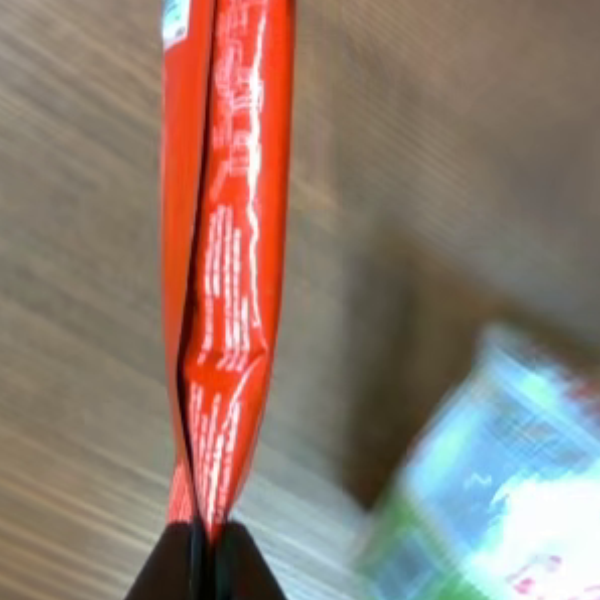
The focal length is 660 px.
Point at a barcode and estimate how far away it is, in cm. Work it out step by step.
Pixel: (407, 572)
Edge pixels: (385, 555), (420, 594)
Size in the image = √((420 − 385)² + (594 − 555)²) = 52 px
True size ≈ 1.7 cm
Depth = focal length × true size ÷ size in the image = 660 × 1.7 ÷ 52 = 21.6 cm
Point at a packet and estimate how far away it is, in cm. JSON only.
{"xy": [538, 532], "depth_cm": 19.3}
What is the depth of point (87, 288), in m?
0.240
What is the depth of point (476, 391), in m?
0.217
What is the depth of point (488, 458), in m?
0.207
